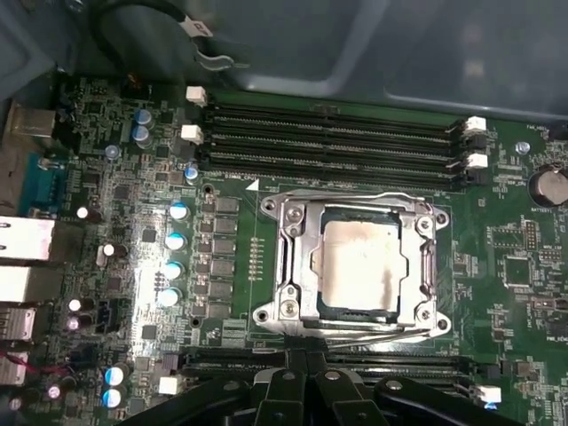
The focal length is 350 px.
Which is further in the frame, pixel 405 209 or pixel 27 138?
pixel 405 209

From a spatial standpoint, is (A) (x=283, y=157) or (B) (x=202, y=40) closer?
(B) (x=202, y=40)

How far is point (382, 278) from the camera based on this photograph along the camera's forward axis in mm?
179

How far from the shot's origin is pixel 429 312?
0.180m

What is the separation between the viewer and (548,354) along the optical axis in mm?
189

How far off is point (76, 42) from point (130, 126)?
0.045 meters

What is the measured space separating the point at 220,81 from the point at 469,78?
0.128 metres

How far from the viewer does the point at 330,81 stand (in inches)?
7.44

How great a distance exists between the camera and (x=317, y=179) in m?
0.190

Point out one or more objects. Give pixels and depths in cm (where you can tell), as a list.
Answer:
- green motherboard [514, 257]: 19.6 cm
- thin wire lever [388, 337]

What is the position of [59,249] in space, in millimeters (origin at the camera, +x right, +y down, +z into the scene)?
(-97, 14, 152)

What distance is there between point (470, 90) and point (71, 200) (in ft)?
0.707

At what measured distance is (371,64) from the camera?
16.9cm

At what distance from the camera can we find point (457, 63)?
0.164 meters

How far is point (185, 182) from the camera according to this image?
184 mm

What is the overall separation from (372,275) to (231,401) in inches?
4.03

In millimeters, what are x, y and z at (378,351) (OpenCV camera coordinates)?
(49, 68, 179)
